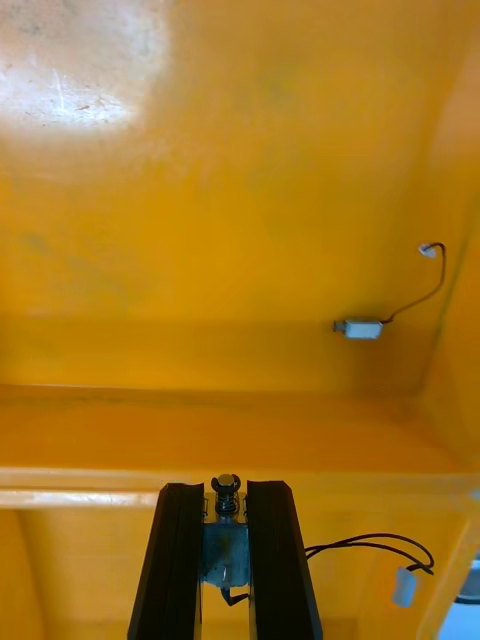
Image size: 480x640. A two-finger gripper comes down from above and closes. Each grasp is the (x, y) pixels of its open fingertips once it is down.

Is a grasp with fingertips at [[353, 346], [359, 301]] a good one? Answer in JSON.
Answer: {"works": true}

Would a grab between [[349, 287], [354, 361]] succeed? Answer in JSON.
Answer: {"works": true}

